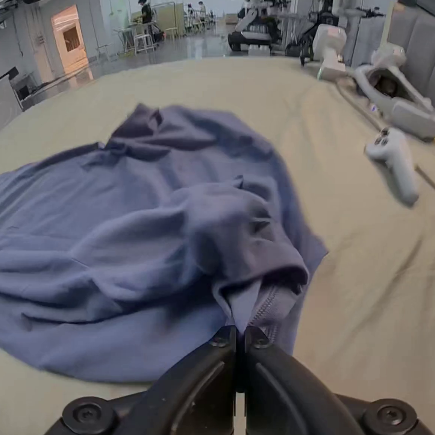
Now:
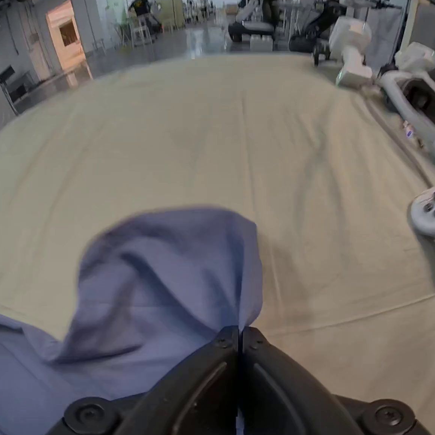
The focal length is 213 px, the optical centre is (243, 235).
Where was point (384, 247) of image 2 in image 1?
[342, 163]
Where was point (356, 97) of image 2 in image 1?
[332, 86]
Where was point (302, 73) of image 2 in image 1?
[289, 71]
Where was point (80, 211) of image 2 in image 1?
hidden
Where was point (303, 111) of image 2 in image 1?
[286, 93]
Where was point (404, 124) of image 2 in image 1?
[370, 103]
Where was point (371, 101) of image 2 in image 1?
[344, 89]
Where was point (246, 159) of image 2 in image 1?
[243, 116]
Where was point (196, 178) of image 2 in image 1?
hidden
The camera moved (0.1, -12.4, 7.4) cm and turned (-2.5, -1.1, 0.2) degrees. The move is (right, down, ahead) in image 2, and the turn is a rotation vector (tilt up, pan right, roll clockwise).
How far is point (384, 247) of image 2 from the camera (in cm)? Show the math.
Same point in image 1: (342, 163)
Lens distortion: too large to triangulate
Depth ≈ 18.5 cm
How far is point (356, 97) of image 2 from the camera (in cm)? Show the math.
Same point in image 1: (332, 86)
Lens distortion: too large to triangulate
Depth ≈ 35.9 cm
